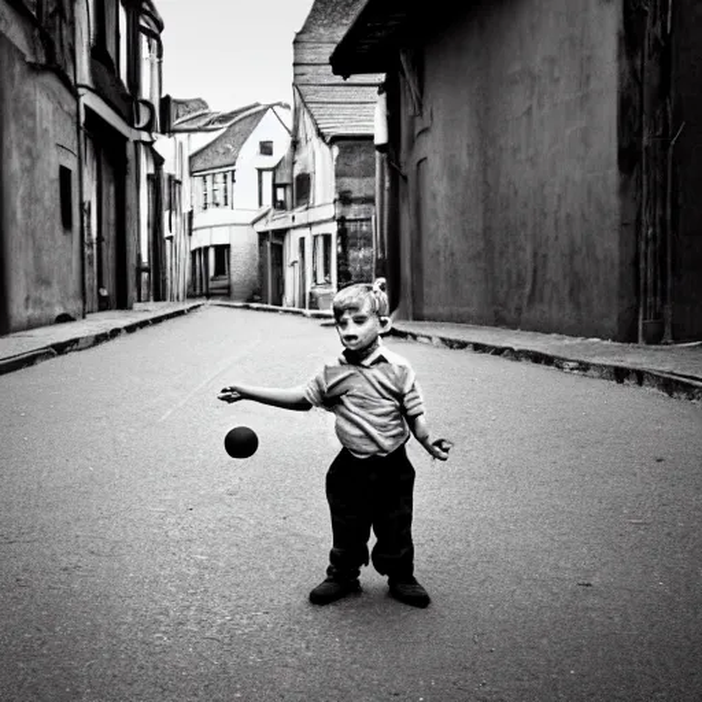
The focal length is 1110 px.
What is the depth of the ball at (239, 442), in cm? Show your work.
Endpoints: (223, 442), (258, 442)
Real size ≈ 11.0 cm
Apparent size = 258 − 223 = 35 px
Depth = focal length × real size / apparent size = 1110 × 11.0 / 35 = 348.9 cm
